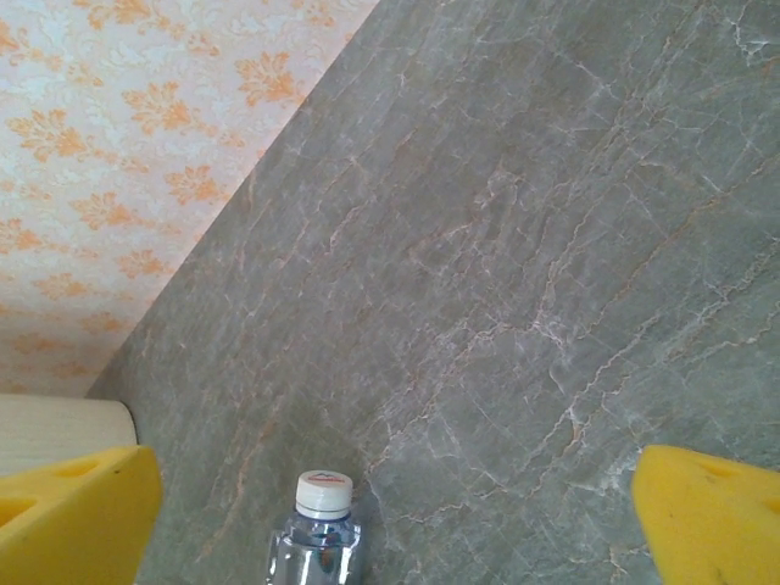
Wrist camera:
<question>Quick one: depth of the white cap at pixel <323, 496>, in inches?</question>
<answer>I'd say 11 inches.</answer>
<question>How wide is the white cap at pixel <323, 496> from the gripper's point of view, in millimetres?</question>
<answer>Something like 31 millimetres.</answer>
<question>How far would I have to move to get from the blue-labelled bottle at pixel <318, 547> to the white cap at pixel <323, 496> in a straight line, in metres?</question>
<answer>About 0.03 metres, straight-line.</answer>
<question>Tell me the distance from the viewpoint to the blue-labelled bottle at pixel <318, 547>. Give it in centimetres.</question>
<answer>Approximately 27 centimetres.</answer>
